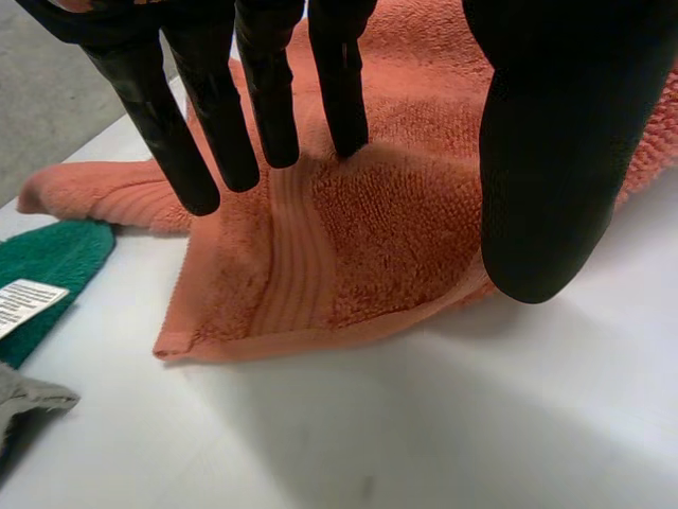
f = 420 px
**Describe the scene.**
Black gripper fingers hang over a rumpled orange terry fabric with a ribbed band, lying on a white surface. At the left are part of a green fabric item with a white label and a bit of grey material. A grey area shows in the top left corner.

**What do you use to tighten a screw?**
A screwdriver

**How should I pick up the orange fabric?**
Pinch it gently at a corner or edge and lift slowly so it doesn't bunch up.

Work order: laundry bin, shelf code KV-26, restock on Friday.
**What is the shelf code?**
The shelf code is KV-26.

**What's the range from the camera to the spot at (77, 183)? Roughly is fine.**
Depth: 259 millimeters.

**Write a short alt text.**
Black gripper fingers reach over a piece of orange terry fabric on a white surface.

